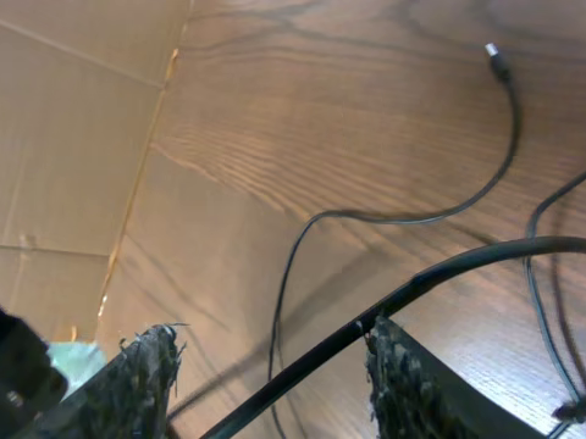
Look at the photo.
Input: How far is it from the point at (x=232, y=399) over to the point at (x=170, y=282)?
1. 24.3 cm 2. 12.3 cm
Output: 1
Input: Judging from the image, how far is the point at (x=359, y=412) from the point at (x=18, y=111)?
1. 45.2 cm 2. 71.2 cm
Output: 2
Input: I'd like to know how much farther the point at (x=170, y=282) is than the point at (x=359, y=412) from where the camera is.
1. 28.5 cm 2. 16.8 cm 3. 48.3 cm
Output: 1
